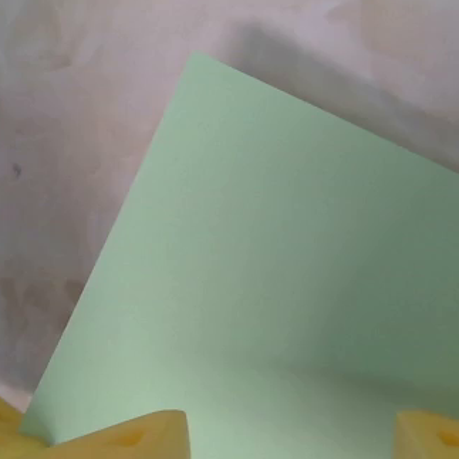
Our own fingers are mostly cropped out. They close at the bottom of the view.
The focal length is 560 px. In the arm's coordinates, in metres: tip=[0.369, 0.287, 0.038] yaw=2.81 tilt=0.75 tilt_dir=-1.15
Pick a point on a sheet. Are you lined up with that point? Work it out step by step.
Sheet: at (346, 263)
Going straight down, the gripper lands at: (353, 407)
Offset right in the picture ≈ -0.002 m
Offset up in the picture ≈ 0.029 m
Picture right, in the arm's axes = (cos(yaw), sin(yaw)) = (cos(2.81), sin(2.81)) = (-0.946, 0.326)
Picture up, in the arm's axes = (-sin(yaw), cos(yaw)) = (-0.326, -0.946)
Move = offset right × picture right + offset up × picture up = -0.002 × (-0.946, 0.326) + 0.029 × (-0.326, -0.946) = (-0.008, -0.028) m
Goal = tip + move = (0.369, 0.287) + (-0.008, -0.028) = (0.361, 0.259) m
Distance to move = √((-0.008)² + (-0.028)²) = 0.029 m
Lined up (within 0.02 m)? 0.029 ≥ 0.02, so no
